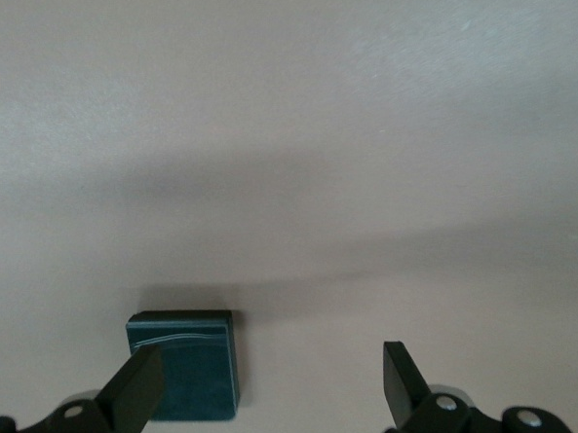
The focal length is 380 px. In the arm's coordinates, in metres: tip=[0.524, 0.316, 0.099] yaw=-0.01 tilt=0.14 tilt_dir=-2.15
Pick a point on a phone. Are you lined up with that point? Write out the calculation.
Phone: at (183, 365)
Spot straight below the gripper: (291, 267)
Offset right in the picture: about -0.073 m
Offset up in the picture: about -0.066 m
Picture right, in the arm's axes = (cos(yaw), sin(yaw)) = (cos(-0.01), sin(-0.01)) = (1.000, -0.010)
Picture up, in the arm's axes = (-sin(yaw), cos(yaw)) = (0.010, 1.000)
Move = offset right * picture right + offset up * picture up = -0.073 * (1.000, -0.010) + (-0.066) * (0.010, 1.000) = (-0.074, -0.065) m
Goal = tip + move = (0.524, 0.316) + (-0.074, -0.065) = (0.450, 0.251) m
Length of the move = sqrt((-0.074)^2 + (-0.065)^2) = 0.098 m
Lined up (within 0.02 m)? 0.098 >= 0.02, so no
